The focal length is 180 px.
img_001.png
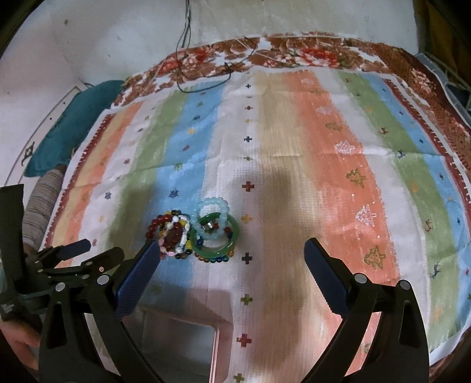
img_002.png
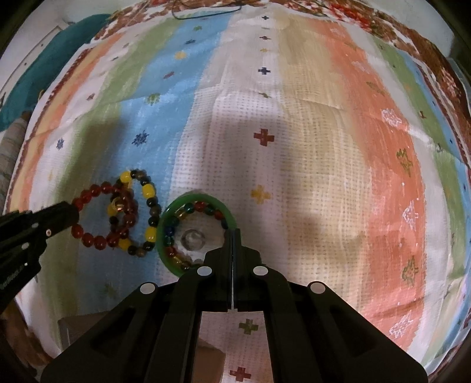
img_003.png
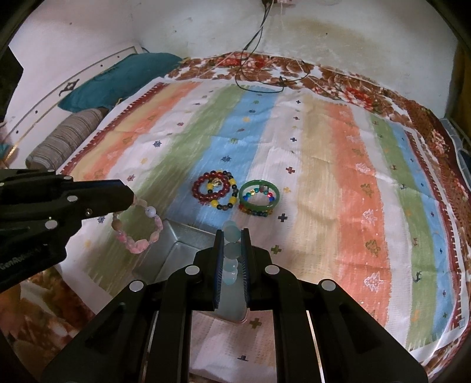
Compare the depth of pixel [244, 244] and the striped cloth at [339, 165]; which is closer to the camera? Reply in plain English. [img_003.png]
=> Closer: pixel [244, 244]
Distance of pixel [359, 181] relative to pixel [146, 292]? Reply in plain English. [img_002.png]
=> Roughly 7.4 inches in a straight line.
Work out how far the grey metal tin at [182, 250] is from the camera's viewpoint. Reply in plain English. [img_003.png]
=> 10.2 inches or so.
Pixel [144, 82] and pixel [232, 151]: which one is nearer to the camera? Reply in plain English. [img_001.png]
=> Pixel [232, 151], I think.
